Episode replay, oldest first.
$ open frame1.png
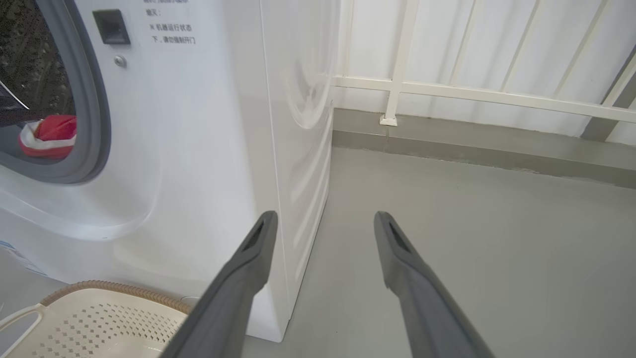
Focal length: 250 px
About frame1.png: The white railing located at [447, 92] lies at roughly 855 mm from the camera.
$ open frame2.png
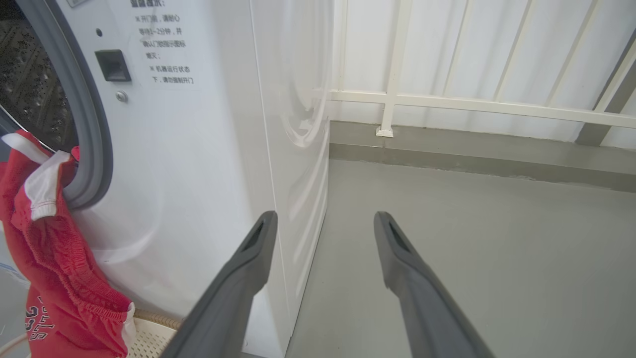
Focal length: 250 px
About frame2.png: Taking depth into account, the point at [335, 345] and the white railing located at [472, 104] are 884 mm apart.
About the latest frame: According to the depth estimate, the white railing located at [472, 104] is 858 mm from the camera.
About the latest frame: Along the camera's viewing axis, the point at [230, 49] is 149 mm out.
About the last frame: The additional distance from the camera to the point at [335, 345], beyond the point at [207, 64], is 291 mm.
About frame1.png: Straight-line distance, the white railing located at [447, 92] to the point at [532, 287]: 649 mm.
